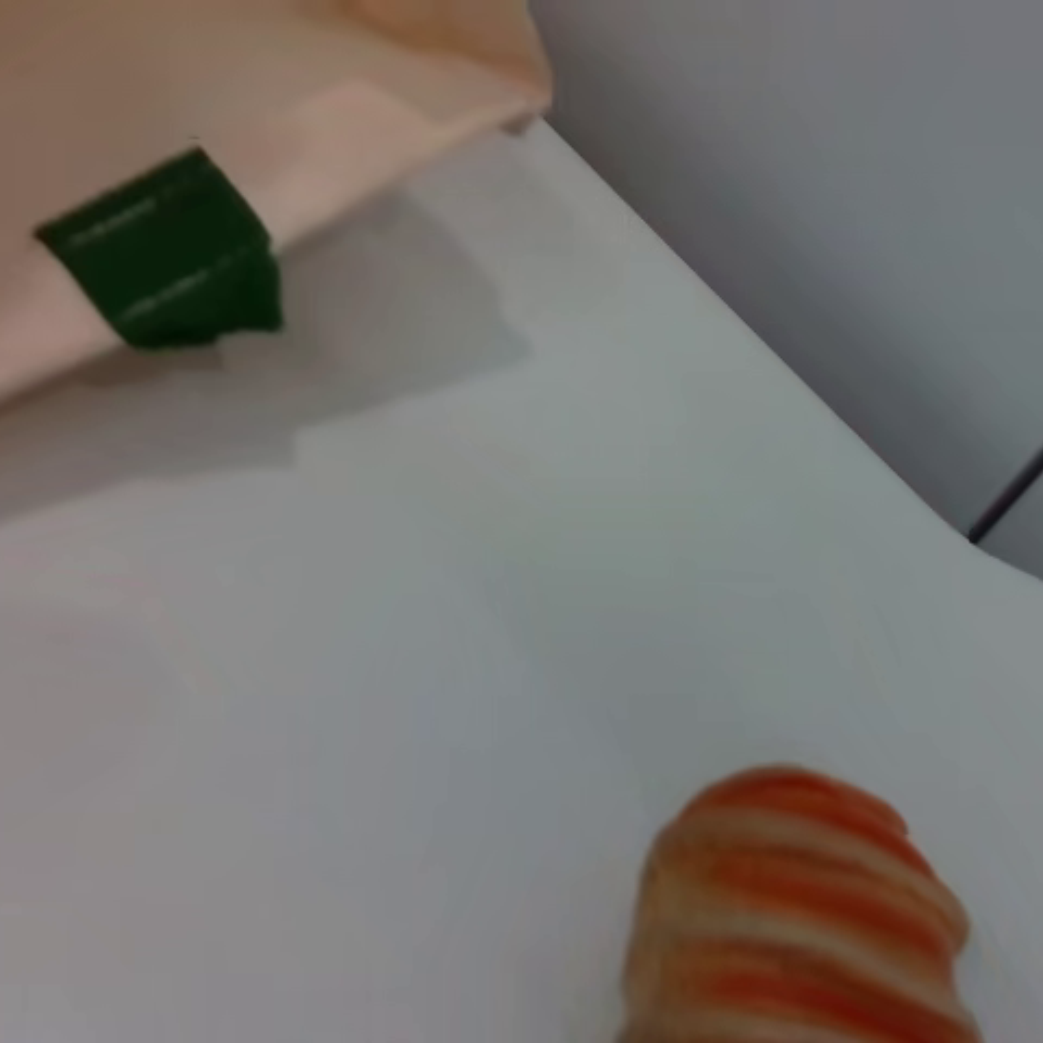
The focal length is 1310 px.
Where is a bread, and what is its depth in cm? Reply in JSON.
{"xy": [796, 922], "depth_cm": 21.3}
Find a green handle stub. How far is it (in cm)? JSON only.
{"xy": [168, 250], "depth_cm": 27.5}
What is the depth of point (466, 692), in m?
0.27
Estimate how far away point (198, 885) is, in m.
0.23
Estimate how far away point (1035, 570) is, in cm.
36.7
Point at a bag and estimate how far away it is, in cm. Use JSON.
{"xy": [3, 109], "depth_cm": 31.9}
